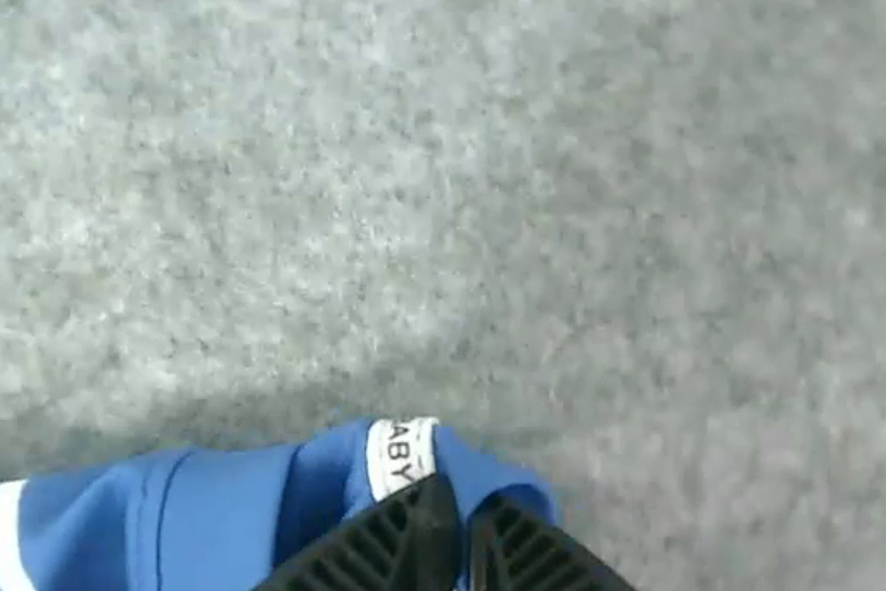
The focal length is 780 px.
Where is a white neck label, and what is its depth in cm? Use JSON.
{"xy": [399, 458], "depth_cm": 12.8}
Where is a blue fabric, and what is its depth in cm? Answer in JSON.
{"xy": [149, 529], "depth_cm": 12.4}
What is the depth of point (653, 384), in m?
0.145
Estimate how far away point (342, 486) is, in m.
0.131
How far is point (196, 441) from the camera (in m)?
0.146
